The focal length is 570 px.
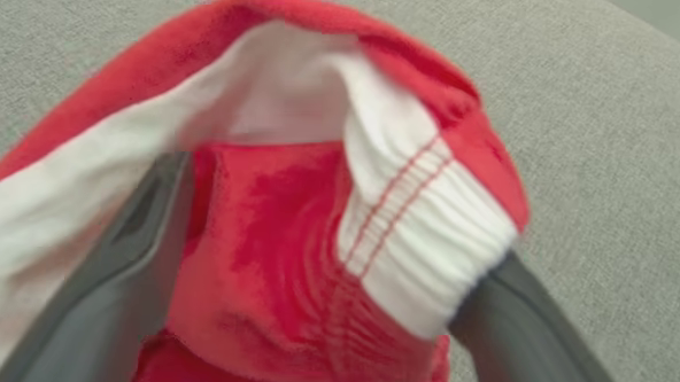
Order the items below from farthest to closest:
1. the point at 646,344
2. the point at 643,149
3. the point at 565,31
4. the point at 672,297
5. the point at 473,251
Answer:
the point at 565,31
the point at 643,149
the point at 672,297
the point at 646,344
the point at 473,251

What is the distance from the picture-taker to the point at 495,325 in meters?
0.07

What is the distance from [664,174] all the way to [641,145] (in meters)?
0.02

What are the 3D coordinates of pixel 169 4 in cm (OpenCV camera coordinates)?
(-9.2, -10.2, 29.1)

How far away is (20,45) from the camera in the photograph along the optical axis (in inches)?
9.73

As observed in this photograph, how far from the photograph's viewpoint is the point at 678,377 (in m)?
0.24

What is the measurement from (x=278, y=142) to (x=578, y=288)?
0.608ft

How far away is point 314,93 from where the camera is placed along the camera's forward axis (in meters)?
0.09

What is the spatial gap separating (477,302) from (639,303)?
20.6 cm

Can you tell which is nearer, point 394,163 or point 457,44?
point 394,163

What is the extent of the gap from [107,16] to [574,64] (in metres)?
0.28

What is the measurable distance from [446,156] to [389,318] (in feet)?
0.08

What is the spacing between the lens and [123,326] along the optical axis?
0.239ft

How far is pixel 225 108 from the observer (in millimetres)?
95

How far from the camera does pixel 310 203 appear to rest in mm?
98

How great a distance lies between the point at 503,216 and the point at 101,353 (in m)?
0.05

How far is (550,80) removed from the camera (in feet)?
1.09

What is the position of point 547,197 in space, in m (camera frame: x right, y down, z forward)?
(0.095, 0.002, 0.271)

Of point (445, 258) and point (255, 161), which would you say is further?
point (255, 161)

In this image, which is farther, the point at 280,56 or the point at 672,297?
the point at 672,297

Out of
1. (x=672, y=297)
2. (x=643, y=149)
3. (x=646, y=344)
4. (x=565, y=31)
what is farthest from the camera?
(x=565, y=31)

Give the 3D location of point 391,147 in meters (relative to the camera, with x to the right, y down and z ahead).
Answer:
(0.007, -0.006, 0.077)

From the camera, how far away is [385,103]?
8.0cm
